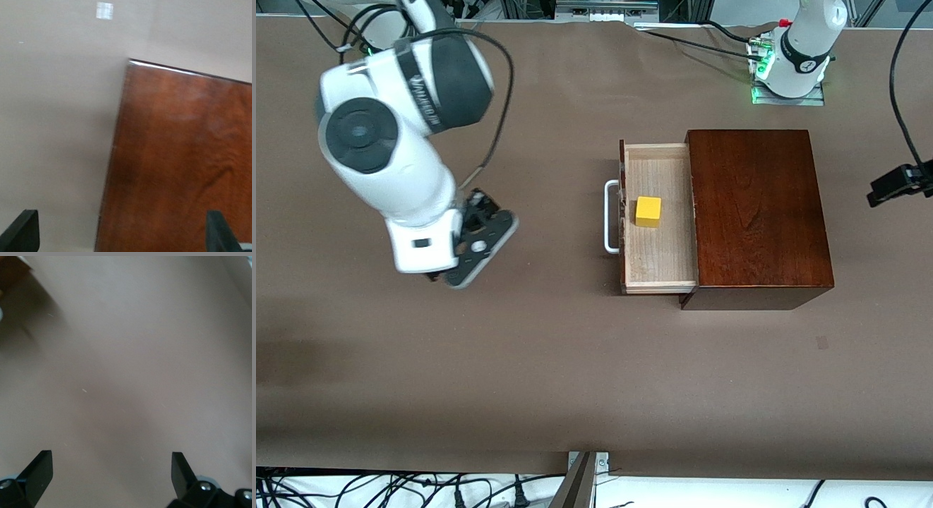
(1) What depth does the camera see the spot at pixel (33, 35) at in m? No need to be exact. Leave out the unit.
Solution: 0.53
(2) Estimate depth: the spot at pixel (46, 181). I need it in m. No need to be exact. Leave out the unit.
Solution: 0.60
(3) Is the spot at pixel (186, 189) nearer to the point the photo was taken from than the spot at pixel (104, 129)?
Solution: Yes
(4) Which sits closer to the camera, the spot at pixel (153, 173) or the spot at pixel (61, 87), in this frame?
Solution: spot at pixel (153, 173)
